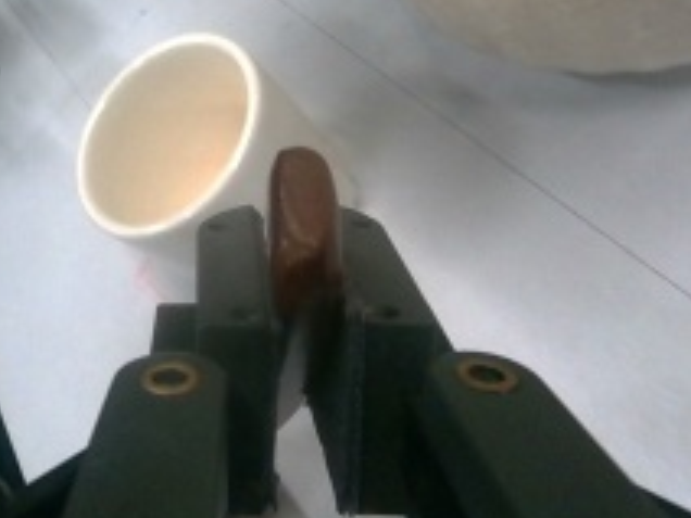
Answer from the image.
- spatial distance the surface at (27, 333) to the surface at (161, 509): 0.259 m
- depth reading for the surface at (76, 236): 0.293 m
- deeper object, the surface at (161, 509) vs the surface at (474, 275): The surface at (474, 275)
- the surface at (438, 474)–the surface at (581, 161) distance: 0.151 m
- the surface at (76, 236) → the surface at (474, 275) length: 0.173 m
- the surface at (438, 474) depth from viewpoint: 0.077 m
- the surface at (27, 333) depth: 0.284 m
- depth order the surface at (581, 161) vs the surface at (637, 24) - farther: The surface at (581, 161)
